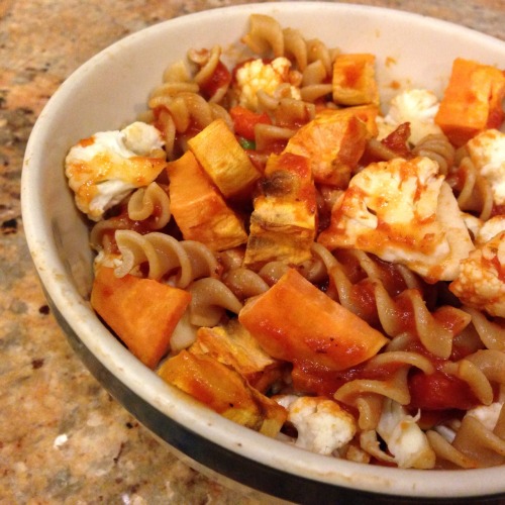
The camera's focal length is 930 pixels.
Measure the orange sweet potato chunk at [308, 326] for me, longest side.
3.7cm.
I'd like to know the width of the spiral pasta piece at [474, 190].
1.1cm.
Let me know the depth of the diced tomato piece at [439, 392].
24.9cm.
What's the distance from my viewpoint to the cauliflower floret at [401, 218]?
26.8cm.
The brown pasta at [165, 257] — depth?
26.6cm.
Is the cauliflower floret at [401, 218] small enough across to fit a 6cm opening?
Yep.
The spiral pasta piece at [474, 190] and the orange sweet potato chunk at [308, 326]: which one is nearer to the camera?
The orange sweet potato chunk.
